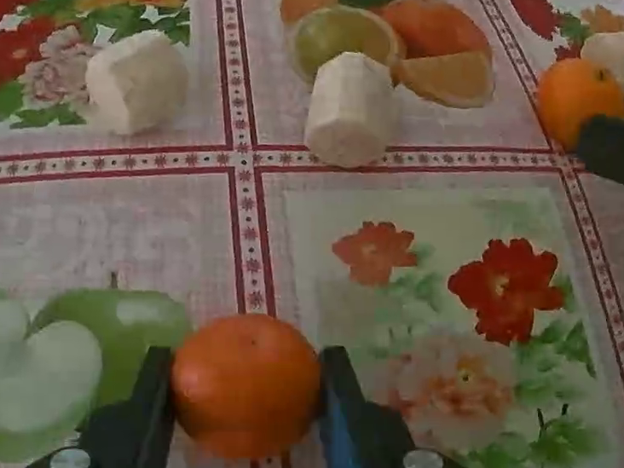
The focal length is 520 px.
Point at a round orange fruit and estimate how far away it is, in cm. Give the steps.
Position in the image: (244, 379)
Edge pixels: (171, 386), (319, 386)
Apparent size = 319 - 171 = 148 px
Actual size: about 3.1 cm
Distance = focal length * actual size / apparent size = 520 * 3.1 / 148 = 10.9 cm
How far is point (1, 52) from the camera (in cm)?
17.2
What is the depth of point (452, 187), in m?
0.161
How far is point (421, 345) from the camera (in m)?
0.136
